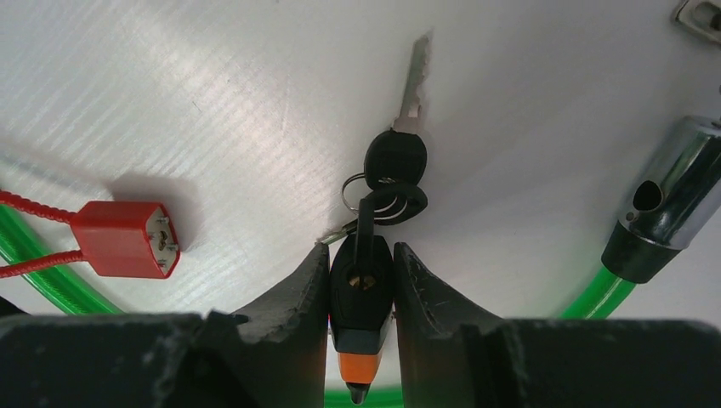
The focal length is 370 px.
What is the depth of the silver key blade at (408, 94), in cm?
12.1
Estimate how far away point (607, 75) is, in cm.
11.5
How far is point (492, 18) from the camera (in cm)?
10.9
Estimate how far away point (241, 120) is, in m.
0.134
